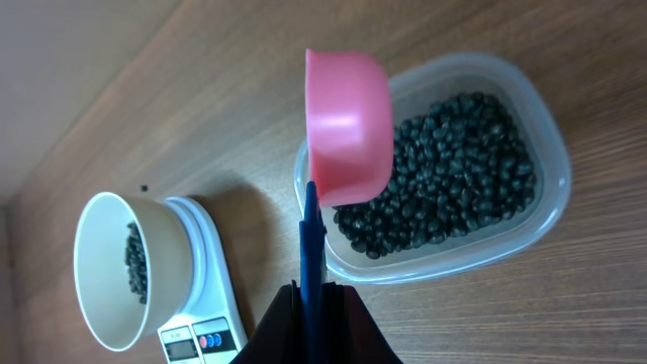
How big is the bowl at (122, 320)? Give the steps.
True size ≈ 15.7 cm
Edges: (133, 197), (133, 343)
Apparent size = 343 - 197 = 146 px
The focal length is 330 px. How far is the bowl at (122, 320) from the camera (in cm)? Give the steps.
Distance from the camera = focal length × true size / apparent size = 330 × 15.7 / 146 = 35.5 cm
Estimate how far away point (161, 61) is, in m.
0.472
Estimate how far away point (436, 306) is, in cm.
26.0
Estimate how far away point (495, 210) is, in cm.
20.7
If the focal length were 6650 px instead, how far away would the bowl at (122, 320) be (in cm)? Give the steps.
Distance from the camera = focal length × true size / apparent size = 6650 × 15.7 / 146 = 715.1 cm
